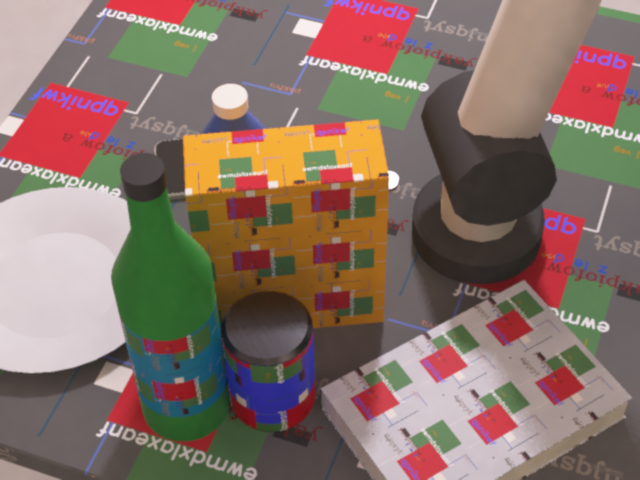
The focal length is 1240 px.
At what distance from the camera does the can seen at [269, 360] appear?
The camera's distance to the can seen at [269, 360] comes out to 38.3 inches.

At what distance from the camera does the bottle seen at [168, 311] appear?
The camera's distance to the bottle seen at [168, 311] comes out to 35.8 inches.

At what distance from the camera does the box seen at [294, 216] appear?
The camera's distance to the box seen at [294, 216] comes out to 39.4 inches.

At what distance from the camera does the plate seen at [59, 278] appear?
The camera's distance to the plate seen at [59, 278] comes out to 45.7 inches.

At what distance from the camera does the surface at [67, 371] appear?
The camera's distance to the surface at [67, 371] comes out to 43.3 inches.

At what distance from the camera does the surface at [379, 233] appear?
The camera's distance to the surface at [379, 233] comes out to 40.5 inches.

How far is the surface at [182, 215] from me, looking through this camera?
The range from the camera to the surface at [182, 215] is 47.8 inches.

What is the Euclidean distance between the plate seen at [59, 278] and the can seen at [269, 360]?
The real-world distance between the plate seen at [59, 278] and the can seen at [269, 360] is approximately 11.2 inches.

